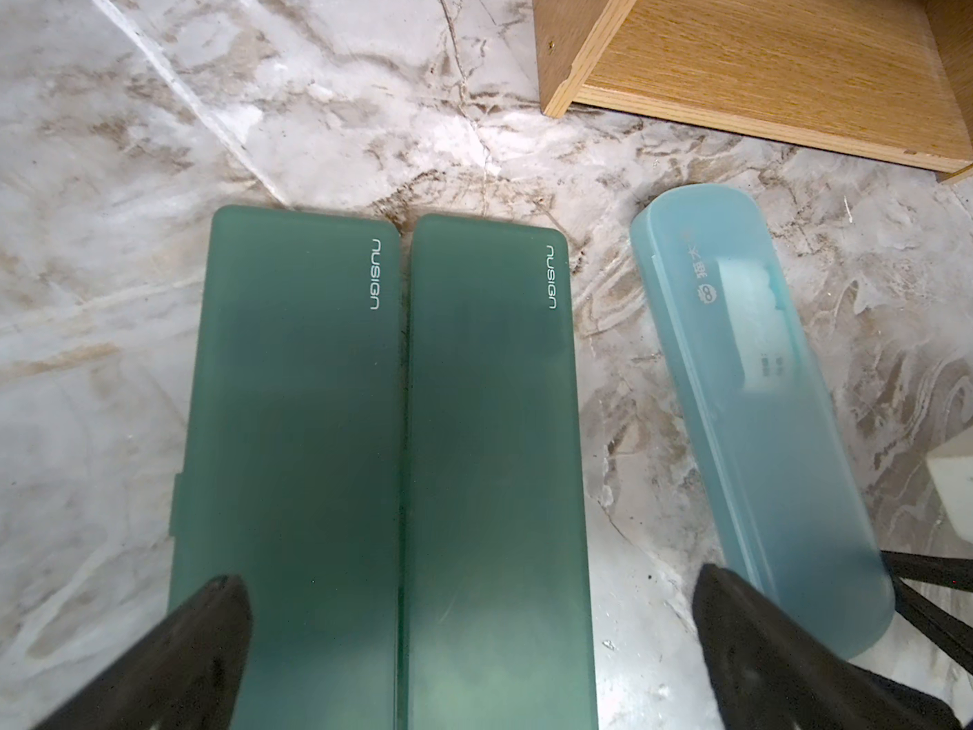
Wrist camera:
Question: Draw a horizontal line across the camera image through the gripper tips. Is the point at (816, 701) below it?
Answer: Yep.

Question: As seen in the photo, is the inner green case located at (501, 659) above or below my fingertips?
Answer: Below.

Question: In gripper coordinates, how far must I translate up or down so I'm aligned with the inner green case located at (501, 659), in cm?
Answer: down: 8

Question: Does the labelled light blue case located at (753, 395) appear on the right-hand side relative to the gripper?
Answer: Yep.

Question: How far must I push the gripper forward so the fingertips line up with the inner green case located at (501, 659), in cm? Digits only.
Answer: 3

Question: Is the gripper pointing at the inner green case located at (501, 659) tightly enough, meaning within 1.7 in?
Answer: Nope.

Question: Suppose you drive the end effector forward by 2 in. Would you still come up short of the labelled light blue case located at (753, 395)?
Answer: Yep.

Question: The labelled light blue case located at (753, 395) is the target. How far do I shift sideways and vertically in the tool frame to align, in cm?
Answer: right: 13 and down: 4

